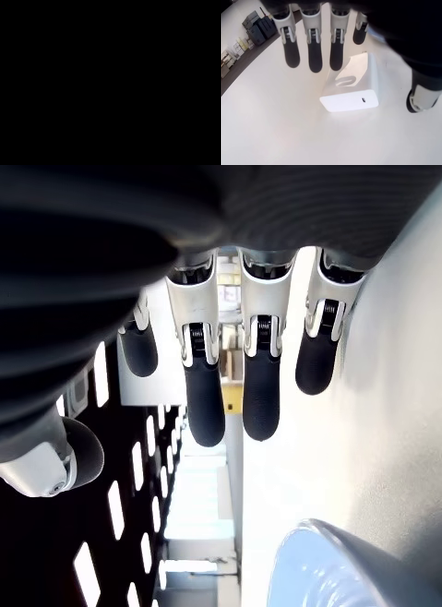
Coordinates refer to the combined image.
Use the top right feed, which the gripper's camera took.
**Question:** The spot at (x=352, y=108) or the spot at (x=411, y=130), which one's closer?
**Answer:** the spot at (x=411, y=130)

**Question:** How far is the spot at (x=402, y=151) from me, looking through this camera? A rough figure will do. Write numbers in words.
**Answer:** eleven centimetres

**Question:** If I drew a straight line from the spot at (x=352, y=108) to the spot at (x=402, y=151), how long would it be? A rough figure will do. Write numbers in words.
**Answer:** eight centimetres

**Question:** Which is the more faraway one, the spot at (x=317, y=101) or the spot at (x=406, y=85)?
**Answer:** the spot at (x=317, y=101)

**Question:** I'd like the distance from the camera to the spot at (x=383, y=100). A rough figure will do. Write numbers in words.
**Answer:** sixteen centimetres

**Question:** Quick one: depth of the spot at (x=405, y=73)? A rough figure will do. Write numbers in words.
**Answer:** seventeen centimetres

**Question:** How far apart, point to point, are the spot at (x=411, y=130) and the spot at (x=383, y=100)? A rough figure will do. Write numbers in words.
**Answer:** five centimetres

